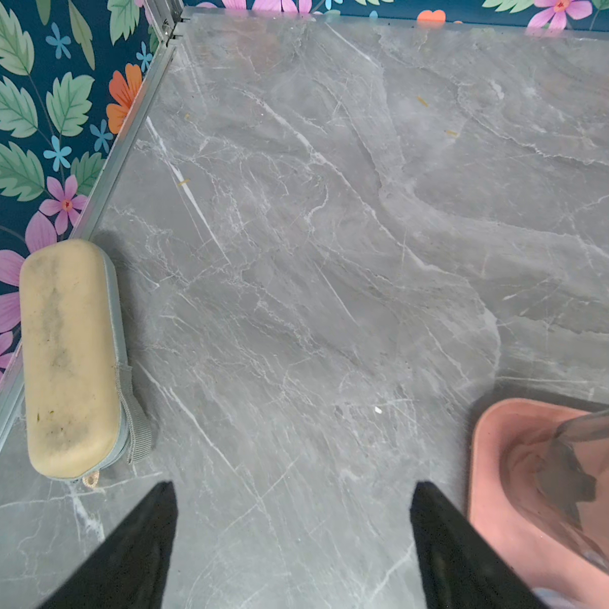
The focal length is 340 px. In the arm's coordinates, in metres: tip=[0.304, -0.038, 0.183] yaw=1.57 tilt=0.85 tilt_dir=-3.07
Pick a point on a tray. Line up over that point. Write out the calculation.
Tray: at (487, 448)
Where the gripper would land: (313, 474)
Error right in the picture ~ 0.126 m
Error up in the picture ~ 0.015 m
Picture right, in the arm's axes = (cos(yaw), sin(yaw)) = (cos(1.57), sin(1.57)) = (0.001, 1.000)
Picture up, in the arm's axes = (-sin(yaw), cos(yaw)) = (-1.000, 0.001)
Move = error right * picture right + error up * picture up = 0.126 * (0.001, 1.000) + 0.015 * (-1.000, 0.001) = (-0.015, 0.126) m
Goal = tip + move = (0.304, -0.038) + (-0.015, 0.126) = (0.289, 0.088) m
Length of the move = sqrt((-0.015)**2 + 0.126**2) = 0.127 m
Already lined up (within 0.02 m)? 0.127 >= 0.02, so no
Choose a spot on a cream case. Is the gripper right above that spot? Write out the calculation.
Cream case: at (69, 358)
Where the gripper would land: (313, 474)
Error right in the picture ~ -0.179 m
Error up in the picture ~ 0.077 m
Picture right, in the arm's axes = (cos(yaw), sin(yaw)) = (cos(1.57), sin(1.57)) = (0.001, 1.000)
Picture up, in the arm's axes = (-sin(yaw), cos(yaw)) = (-1.000, 0.001)
Move = error right * picture right + error up * picture up = -0.179 * (0.001, 1.000) + 0.077 * (-1.000, 0.001) = (-0.077, -0.179) m
Goal = tip + move = (0.304, -0.038) + (-0.077, -0.179) = (0.227, -0.217) m
Length of the move = sqrt((-0.077)**2 + (-0.179)**2) = 0.195 m
Lined up (within 0.02 m)? 0.195 >= 0.02, so no
